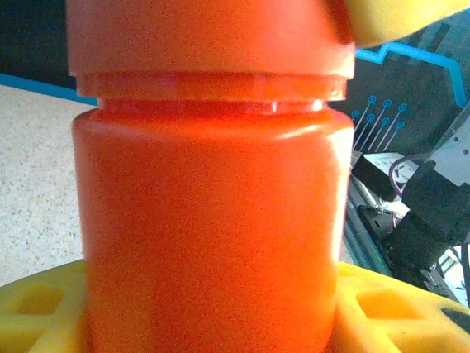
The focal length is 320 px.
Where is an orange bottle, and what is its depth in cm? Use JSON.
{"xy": [214, 59], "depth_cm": 4.5}
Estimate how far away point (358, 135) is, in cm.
71.5
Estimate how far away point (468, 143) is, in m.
0.352
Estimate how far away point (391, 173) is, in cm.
52.3
